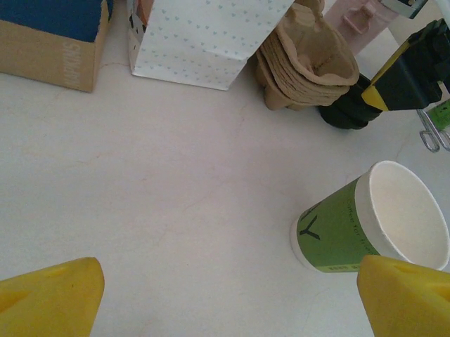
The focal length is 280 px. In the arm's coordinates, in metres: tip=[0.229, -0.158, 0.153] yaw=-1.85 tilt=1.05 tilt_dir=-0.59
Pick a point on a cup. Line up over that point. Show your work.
Cup: at (344, 228)
Where the gripper would land: (142, 301)
Offset right in the picture ~ 0.131 m
Offset up in the picture ~ 0.050 m
Picture right, in the arm's axes = (cos(yaw), sin(yaw)) = (cos(-1.85), sin(-1.85)) = (-0.276, -0.961)
Picture up, in the arm's axes = (-sin(yaw), cos(yaw)) = (0.961, -0.276)
Move = offset right * picture right + offset up * picture up = 0.131 * (-0.276, -0.961) + 0.050 * (0.961, -0.276) = (0.012, -0.140) m
Goal = tip + move = (0.229, -0.158) + (0.012, -0.140) = (0.241, -0.298) m
Distance to move = sqrt(0.012**2 + (-0.140)**2) = 0.141 m
Lined up before moving (within 0.02 m)? 0.141 >= 0.02, so no
